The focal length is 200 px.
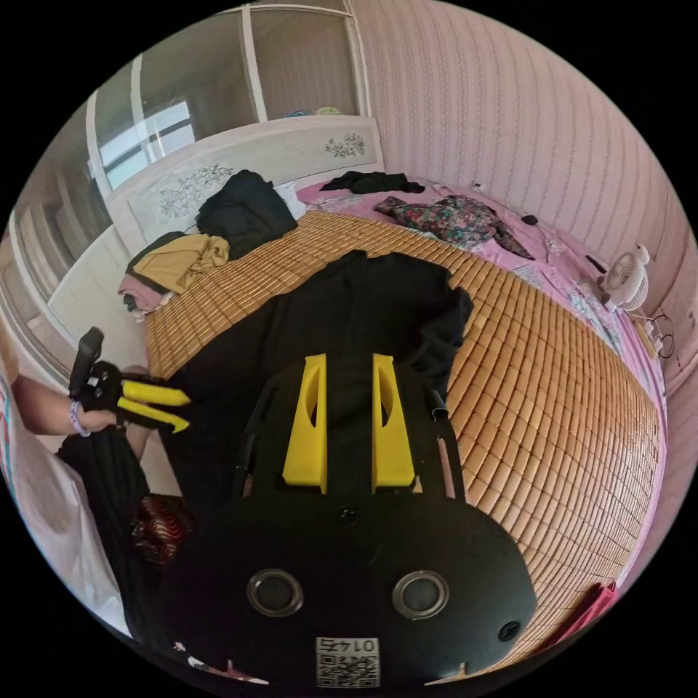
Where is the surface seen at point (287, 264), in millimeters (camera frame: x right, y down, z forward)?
(-160, -233, 477)

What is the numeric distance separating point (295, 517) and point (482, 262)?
596 millimetres

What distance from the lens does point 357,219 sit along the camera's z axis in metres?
0.618

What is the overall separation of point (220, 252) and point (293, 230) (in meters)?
0.261

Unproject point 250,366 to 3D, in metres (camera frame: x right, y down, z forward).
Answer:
(-0.157, 0.018, 0.299)

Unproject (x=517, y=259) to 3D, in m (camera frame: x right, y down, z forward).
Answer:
(0.495, -0.282, 0.439)

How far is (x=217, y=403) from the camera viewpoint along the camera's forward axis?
0.266 m

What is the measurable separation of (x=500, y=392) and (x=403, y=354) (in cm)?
16.0

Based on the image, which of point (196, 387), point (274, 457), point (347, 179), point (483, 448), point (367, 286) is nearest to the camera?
point (274, 457)

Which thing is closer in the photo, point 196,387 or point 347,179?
point 196,387

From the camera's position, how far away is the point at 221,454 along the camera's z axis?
223 millimetres

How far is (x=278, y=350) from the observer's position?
0.309 meters

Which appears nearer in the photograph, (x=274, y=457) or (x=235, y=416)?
(x=274, y=457)

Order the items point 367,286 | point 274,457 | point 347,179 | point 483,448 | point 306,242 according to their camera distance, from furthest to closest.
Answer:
point 347,179, point 306,242, point 367,286, point 483,448, point 274,457

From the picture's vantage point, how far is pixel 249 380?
11.24 inches

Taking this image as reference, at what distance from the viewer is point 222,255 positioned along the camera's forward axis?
0.538 m

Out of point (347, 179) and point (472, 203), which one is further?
point (347, 179)

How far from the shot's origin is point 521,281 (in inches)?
15.26

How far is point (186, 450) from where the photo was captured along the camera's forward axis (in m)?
0.225

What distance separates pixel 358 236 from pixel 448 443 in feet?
1.973

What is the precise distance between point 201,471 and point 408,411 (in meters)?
0.298

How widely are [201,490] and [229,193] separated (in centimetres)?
83.6

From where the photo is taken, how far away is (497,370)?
269mm
